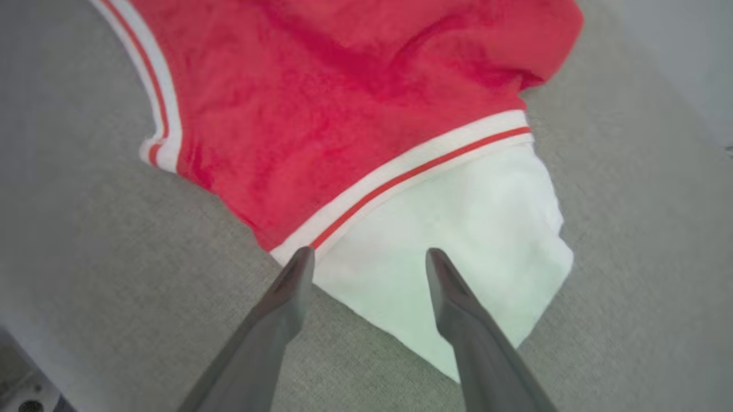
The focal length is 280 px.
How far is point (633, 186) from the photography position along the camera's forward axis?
0.633ft

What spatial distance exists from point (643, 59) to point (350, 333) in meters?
0.330

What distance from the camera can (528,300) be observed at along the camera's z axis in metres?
0.146

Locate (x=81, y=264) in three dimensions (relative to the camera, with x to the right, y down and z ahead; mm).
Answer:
(-145, 31, 141)

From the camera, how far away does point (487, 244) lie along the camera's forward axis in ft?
0.477

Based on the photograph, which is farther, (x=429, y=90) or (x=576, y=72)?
(x=576, y=72)

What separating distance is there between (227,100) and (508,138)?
14.7 cm

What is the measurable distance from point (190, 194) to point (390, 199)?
0.350 feet

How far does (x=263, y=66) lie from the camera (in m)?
0.147

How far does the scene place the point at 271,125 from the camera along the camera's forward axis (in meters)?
0.145

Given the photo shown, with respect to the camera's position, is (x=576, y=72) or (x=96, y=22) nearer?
(x=96, y=22)

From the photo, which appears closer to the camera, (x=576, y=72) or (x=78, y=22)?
(x=78, y=22)

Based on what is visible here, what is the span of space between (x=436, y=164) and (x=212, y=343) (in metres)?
0.146

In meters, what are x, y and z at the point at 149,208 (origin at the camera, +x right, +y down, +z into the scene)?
(-0.113, 0.002, 0.148)

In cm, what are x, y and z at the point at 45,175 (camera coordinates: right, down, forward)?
(-17.0, -1.6, 14.4)

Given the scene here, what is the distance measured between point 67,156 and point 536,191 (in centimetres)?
25.1

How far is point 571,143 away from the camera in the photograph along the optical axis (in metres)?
0.188

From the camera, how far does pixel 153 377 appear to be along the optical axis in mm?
138

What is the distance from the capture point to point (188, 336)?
0.467ft

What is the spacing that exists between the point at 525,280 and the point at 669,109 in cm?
22.7

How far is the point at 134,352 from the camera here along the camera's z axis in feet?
0.456
